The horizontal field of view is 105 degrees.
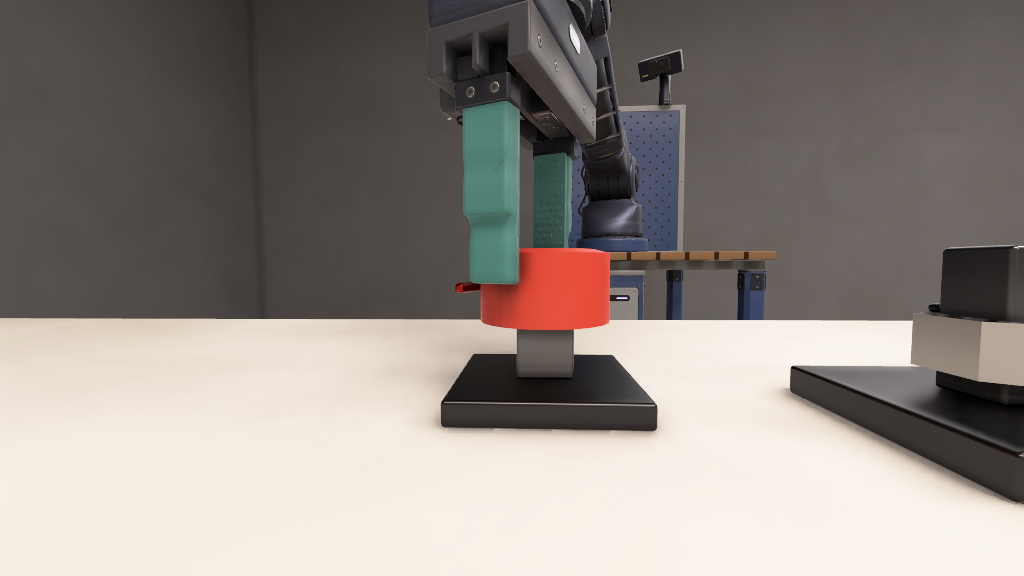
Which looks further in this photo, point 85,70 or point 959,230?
point 959,230

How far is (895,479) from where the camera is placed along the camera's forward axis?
12.5 centimetres

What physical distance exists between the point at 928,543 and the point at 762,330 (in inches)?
13.71

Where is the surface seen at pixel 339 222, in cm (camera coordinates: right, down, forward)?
(-108.7, -41.3, 248.5)

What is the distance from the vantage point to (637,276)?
1.003 meters

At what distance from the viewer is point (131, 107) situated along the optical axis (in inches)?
67.62

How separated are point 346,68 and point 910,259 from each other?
11.701ft

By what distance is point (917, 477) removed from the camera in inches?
4.97

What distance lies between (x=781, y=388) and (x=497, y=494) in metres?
0.182

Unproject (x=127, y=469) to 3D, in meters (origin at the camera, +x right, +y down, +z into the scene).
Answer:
(-0.130, 0.061, 0.133)

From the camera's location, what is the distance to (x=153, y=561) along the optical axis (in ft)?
0.301

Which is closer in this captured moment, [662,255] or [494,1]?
[494,1]

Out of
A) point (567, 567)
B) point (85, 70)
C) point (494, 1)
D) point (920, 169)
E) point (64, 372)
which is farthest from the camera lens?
point (920, 169)

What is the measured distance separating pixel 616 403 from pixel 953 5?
3.604 metres

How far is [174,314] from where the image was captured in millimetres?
1922

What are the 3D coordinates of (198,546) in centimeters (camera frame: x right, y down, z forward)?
(-7.7, 6.3, 9.7)

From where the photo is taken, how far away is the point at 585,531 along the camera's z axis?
101 mm

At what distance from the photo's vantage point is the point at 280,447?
149 mm

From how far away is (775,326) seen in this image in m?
0.433

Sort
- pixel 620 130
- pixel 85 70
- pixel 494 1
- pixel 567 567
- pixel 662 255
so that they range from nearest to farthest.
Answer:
pixel 567 567 < pixel 494 1 < pixel 620 130 < pixel 662 255 < pixel 85 70

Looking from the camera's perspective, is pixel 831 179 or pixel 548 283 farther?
pixel 831 179

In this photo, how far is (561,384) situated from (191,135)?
261.1 cm

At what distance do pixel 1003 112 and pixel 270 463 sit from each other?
146.78 inches
